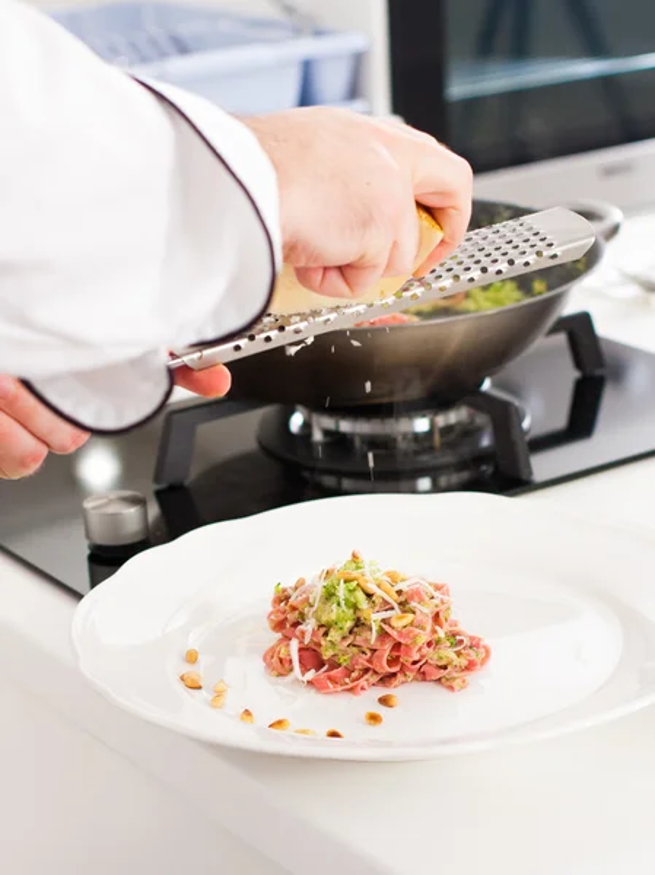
Q1. how long the cast iron burner grate in real life
Answer in a sentence.
A1. The physical length of the cast iron burner grate comes to roughly 267 mm.

Q2. What distance separates the metal grater from the camera? Answer in a sentence.
A2. Looking through the camera, the metal grater is about 1064 mm away.

Q3. What is the direct line distance between the block of cheese seen at x=381, y=289 and the metal grater seen at x=444, y=280? Answer in a sentence.
A3. Measured in 3D, the distance from the block of cheese seen at x=381, y=289 to the metal grater seen at x=444, y=280 is 68 mm.

